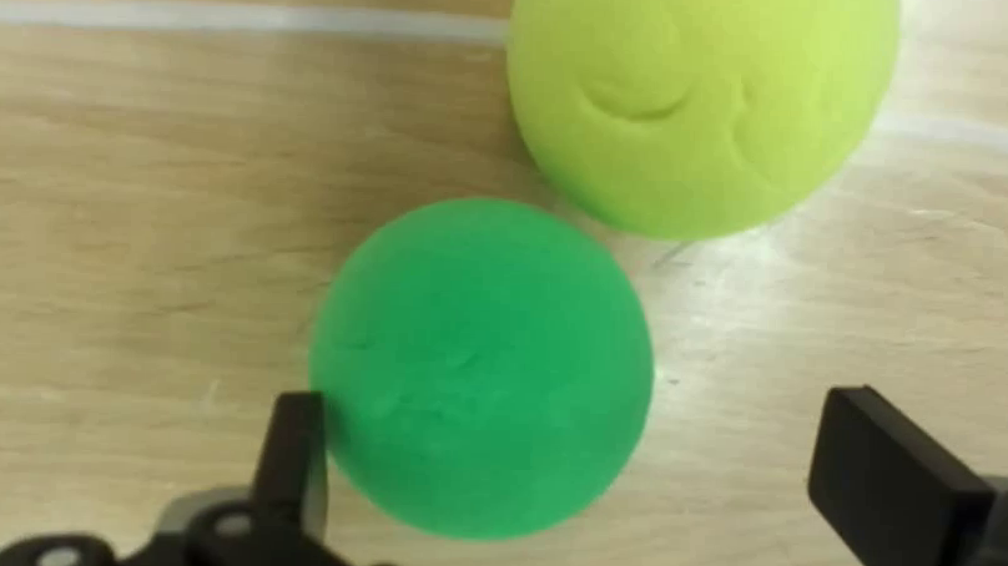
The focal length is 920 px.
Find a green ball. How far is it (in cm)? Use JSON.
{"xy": [483, 369], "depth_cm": 13.7}
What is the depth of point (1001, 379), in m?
0.23
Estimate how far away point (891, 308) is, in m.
0.21
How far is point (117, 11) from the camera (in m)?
0.16
